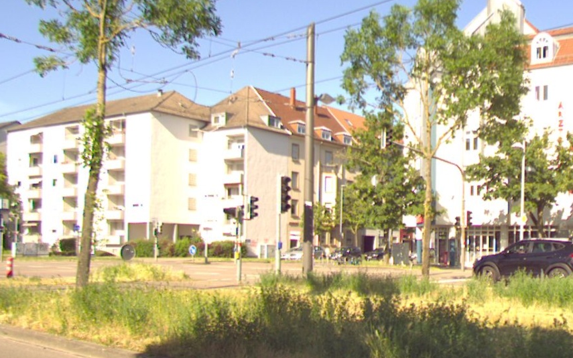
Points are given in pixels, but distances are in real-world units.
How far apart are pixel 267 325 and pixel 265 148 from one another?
6853 centimetres

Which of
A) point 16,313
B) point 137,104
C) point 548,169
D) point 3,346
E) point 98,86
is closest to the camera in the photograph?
point 3,346

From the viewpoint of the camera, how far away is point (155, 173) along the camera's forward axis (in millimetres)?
73649

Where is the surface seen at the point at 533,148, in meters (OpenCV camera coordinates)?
(13.99, -1.78, 36.57)

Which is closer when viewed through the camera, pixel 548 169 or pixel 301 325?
pixel 301 325

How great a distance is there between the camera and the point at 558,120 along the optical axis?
4396 cm

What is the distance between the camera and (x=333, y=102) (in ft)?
74.8

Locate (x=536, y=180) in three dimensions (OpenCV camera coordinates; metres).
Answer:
(14.09, -0.04, 36.13)

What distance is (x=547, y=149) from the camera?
38.0m

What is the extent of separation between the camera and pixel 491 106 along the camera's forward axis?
17.7 meters

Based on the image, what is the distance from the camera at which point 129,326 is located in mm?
9154

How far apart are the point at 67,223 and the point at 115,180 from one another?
30.7ft

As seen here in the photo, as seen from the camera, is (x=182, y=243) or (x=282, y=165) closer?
(x=182, y=243)

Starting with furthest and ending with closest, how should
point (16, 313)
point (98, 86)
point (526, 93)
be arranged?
point (526, 93), point (98, 86), point (16, 313)

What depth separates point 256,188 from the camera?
2947 inches

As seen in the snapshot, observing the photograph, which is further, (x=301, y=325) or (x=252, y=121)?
(x=252, y=121)

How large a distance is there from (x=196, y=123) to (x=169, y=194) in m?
8.54

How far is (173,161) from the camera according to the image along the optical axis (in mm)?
75435

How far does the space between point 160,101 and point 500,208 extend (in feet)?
146

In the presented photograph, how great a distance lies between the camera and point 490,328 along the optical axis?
6.75 metres

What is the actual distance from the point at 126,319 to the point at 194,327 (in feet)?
4.96

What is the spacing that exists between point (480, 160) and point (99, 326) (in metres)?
39.8

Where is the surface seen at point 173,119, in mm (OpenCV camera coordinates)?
(-11693, -6063, 75825)
